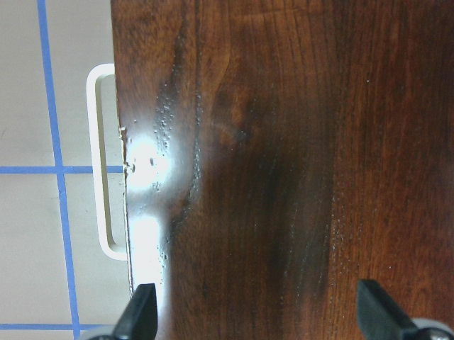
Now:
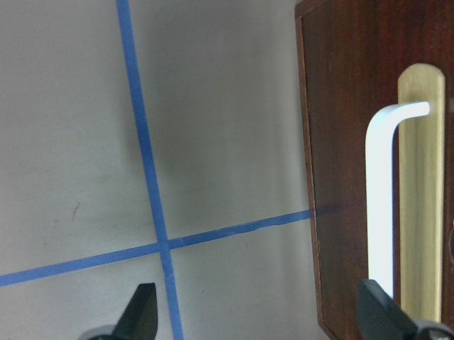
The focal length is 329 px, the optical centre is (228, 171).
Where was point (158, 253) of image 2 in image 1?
[55, 174]
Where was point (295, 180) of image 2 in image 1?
hidden
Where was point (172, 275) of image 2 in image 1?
[64, 192]
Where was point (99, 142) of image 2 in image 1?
[21, 88]
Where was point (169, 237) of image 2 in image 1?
[63, 164]
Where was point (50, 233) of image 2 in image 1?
out of view
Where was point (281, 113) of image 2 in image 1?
hidden
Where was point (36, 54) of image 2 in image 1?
out of view
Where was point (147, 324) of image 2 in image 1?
on the gripper
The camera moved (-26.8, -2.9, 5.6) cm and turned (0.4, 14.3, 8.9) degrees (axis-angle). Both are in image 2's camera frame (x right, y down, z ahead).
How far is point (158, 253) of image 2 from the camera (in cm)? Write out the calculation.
In image 1: (55, 174)
Lens distortion: small
Without the rotation = (55, 174) rotated by (-0.4, -14.3, -8.9) degrees = (-65, 216)
Disparity in x = -65 - 158 = -223 px
Pixels from centre = -65 - 228 = -293 px
Depth = (focal length * move right - pixels from centre * move ahead) / disparity = (329 * (-26.8) - (-293) * 5.6) / (-223) = (-8817.2 - (-1640.8)) / (-223) = -7176.4 / (-223) = 32.2 cm
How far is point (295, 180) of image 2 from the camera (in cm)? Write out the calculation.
In image 1: hidden, so can't triangulate
Depth ~ 34.9 cm
